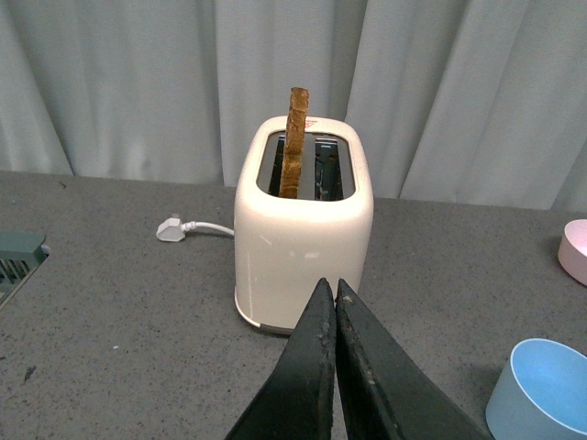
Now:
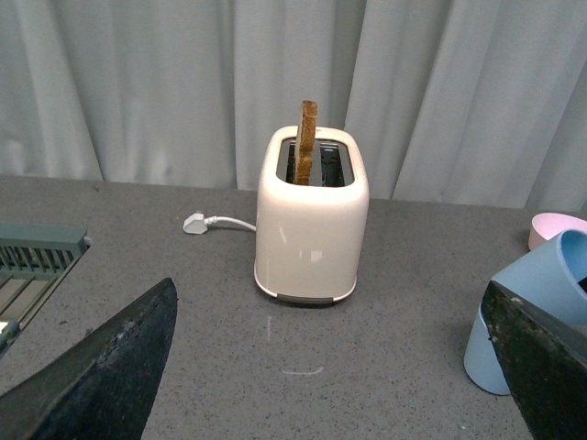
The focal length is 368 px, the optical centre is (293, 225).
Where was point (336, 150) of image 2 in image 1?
[334, 147]
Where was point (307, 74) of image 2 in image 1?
[303, 53]
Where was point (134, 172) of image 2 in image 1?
[107, 165]
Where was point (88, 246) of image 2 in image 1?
[47, 254]
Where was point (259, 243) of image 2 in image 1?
[238, 264]
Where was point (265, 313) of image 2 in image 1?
[246, 345]
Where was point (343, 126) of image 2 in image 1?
[345, 115]
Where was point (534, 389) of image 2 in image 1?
on the gripper
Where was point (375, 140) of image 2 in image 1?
[382, 132]
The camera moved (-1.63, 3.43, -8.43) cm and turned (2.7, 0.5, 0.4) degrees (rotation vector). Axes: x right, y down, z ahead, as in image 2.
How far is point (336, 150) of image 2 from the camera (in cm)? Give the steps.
Match in image 1: (334, 147)
Lens distortion: small
With the camera's turn undone = (334, 147) rotated by (-2.7, -0.5, -0.4) degrees = (330, 165)
Parallax in y = 165 - 150 = 15 px
Pixels from centre = 165 - 225 = -60 px
Depth = (focal length * move down - pixels from centre * move ahead) / parallax = (368 * 3.43 - (-60) * (-8.43)) / 15 = (1262.24 - 505.8) / 15 = 756.44 / 15 = 50.4 cm
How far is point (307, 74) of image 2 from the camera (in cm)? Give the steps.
Match in image 1: (303, 53)
Lens distortion: small
With the camera's turn undone = (303, 53) rotated by (-2.7, -0.5, -0.4) degrees = (298, 74)
Parallax in x = 298 - 307 = -9 px, too small to triangulate
Estimated depth ~ 60.4 cm
